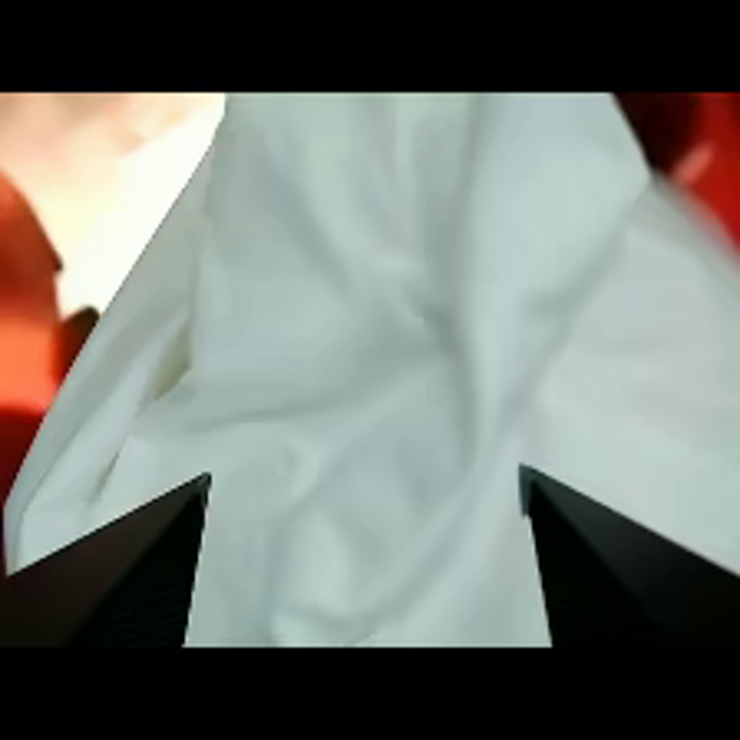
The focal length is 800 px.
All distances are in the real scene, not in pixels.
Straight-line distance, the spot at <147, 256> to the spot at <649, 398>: 21.3 centimeters.
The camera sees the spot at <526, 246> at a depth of 31.8 centimeters.
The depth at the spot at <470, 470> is 32.6 centimeters.
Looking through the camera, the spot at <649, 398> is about 33.3 centimeters away.
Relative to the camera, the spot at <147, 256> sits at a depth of 30.9 centimeters.
